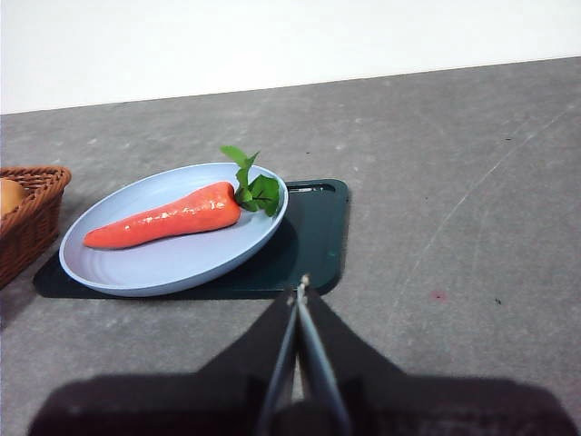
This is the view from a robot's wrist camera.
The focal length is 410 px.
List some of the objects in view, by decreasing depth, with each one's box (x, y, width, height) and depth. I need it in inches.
yellow bread roll: [0, 178, 27, 37], 14.9 in
brown wicker basket: [0, 166, 71, 123], 14.7 in
orange toy carrot: [84, 146, 195, 103], 14.3 in
dark green tray: [34, 179, 315, 121], 14.1 in
light blue oval plate: [59, 163, 230, 134], 13.7 in

